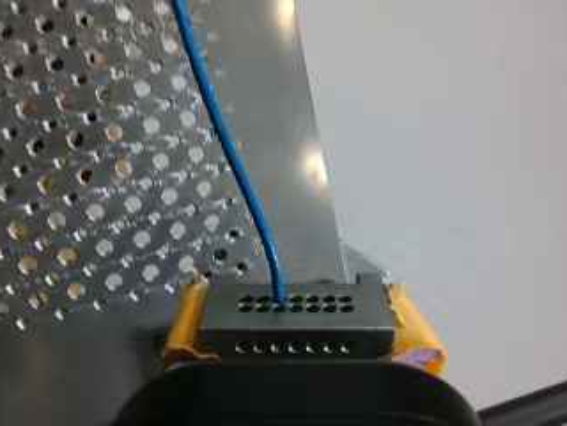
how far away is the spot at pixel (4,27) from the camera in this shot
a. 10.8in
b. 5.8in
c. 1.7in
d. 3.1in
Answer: a
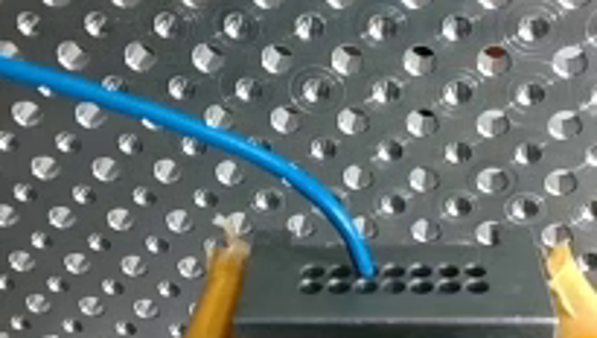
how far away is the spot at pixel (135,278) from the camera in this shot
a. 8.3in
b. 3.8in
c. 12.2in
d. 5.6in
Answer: c
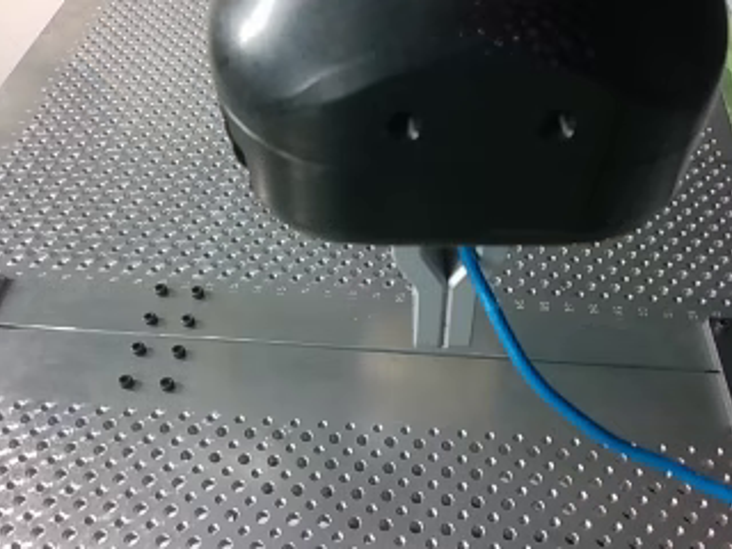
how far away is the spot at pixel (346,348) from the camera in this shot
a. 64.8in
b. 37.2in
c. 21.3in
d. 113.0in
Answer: c
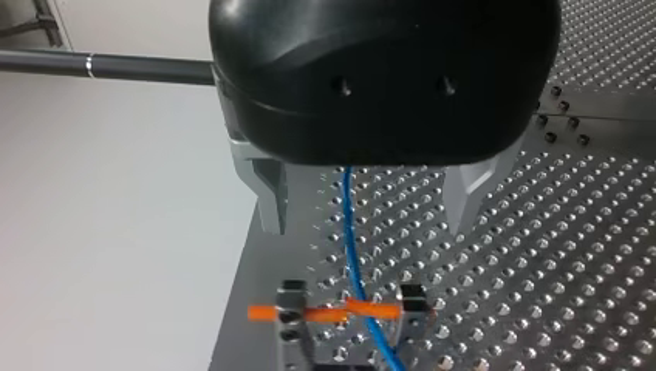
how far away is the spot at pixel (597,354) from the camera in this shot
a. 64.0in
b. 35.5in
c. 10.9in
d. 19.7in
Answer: c
